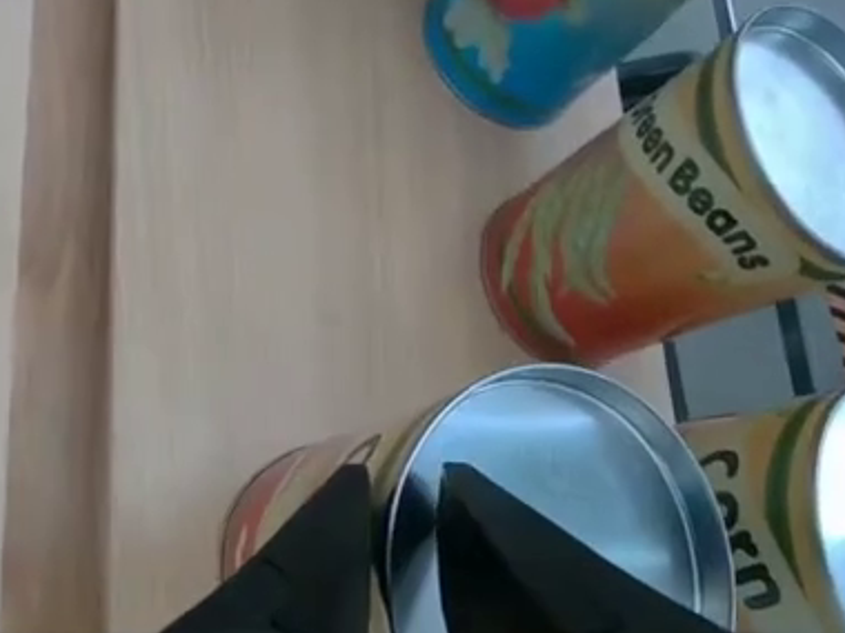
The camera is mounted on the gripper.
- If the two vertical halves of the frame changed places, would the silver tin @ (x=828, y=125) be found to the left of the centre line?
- yes
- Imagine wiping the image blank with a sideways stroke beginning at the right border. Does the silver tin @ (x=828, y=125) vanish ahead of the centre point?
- yes
